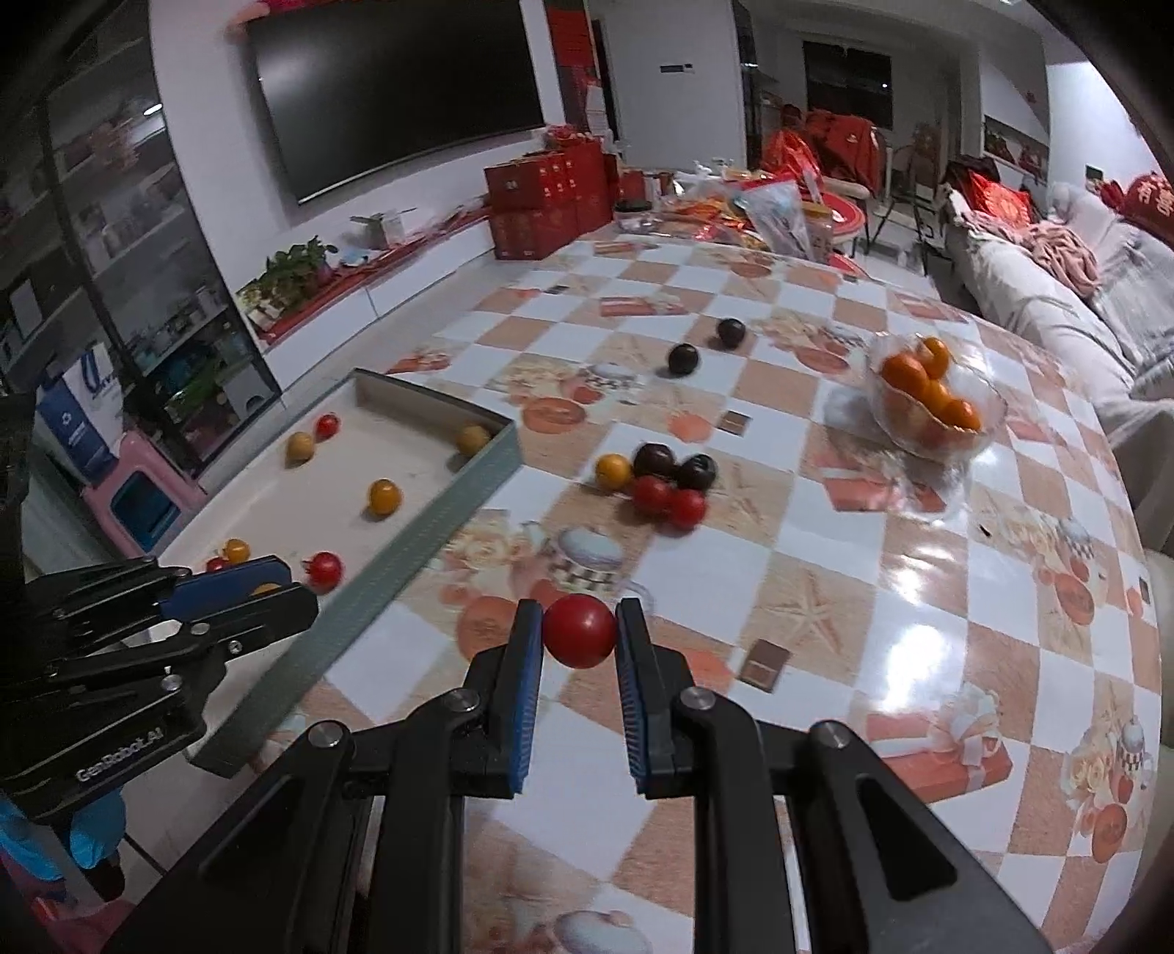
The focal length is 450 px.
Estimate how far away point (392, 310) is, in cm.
186.3
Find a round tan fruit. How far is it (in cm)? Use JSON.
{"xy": [385, 498], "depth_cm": 27.5}
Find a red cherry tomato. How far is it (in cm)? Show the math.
Position in the image: (580, 630)
Opposite edges: (580, 594), (580, 668)
Apparent size = 668 - 594 = 74 px
Actual size ≈ 2.0 cm
Distance = focal length · actual size / apparent size = 450 · 2.0 / 74 = 12.2 cm
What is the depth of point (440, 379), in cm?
40.0
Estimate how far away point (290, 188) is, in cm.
126.4
